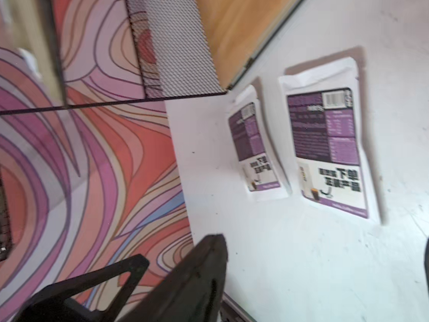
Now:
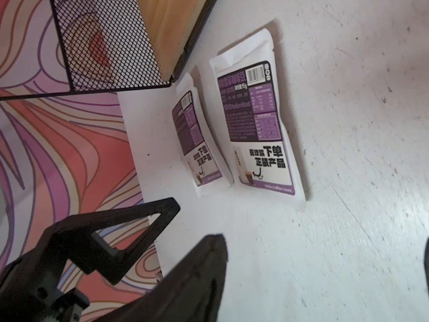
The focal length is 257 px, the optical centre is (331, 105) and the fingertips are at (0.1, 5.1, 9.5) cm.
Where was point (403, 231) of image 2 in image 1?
out of view
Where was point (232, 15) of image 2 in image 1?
[306, 36]
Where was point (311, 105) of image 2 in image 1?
[394, 134]
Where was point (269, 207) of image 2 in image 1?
[332, 224]
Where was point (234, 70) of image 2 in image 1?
[309, 91]
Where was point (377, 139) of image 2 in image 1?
out of view
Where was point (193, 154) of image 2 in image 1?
[250, 162]
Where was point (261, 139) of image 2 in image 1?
[335, 161]
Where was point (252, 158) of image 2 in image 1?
[321, 177]
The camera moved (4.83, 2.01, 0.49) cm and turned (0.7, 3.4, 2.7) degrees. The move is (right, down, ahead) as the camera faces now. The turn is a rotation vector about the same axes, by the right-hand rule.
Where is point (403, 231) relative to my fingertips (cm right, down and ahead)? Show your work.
Same point in image 1: out of view, so can't triangulate
Estimated depth ≈ 14.5 cm
Right of the camera ≈ 4.1 cm
Down from the camera ≈ 6.7 cm
Offset = (right, down, depth) − fingertips = (4.1, 6.7, 14.5) − (0.1, 5.1, 9.5) = (4.0, 1.6, 5.0) cm
Would closing now pinch that exact spot? no
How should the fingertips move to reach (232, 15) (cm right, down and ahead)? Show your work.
Same point in image 1: (306, 36)
Lens distortion: small
Corrected for the turn = (306, 36) rotated by (-0.7, -3.4, -2.7) degrees = (287, 40)
Shift in x = 287 − 232 = 55 px
Pixels from centre = 287 − 331 = -44 px
Depth = (focal length × move right − pixels from centre × move ahead) ÷ shift = (257 × 4.83 − (-44) × 0.49) ÷ 55 = (1241.31 − (-21.56)) ÷ 55 = 1262.87 ÷ 55 = 23.0 cm
Right of the camera ≈ -8.8 cm
Down from the camera ≈ -7.5 cm
Offset = (right, down, depth) − fingertips = (-8.8, -7.5, 23.0) − (0.1, 5.1, 9.5) = (-8.9, -12.6, 13.5) cm
Would closing now pinch that exact spot? no
